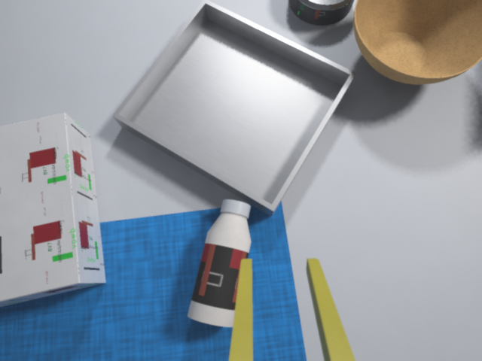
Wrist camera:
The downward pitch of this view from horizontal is 74 degrees.
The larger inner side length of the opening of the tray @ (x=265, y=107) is 20cm.
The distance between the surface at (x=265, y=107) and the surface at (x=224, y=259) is 19cm.
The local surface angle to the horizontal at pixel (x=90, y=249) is 90 degrees.
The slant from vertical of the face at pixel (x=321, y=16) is 0 degrees.
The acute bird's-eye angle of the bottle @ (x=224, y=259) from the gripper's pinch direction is 78 degrees.
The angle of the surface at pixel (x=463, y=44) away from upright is 35 degrees.
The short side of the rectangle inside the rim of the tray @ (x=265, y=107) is 18cm.
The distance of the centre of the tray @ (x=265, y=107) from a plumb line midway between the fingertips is 20cm.
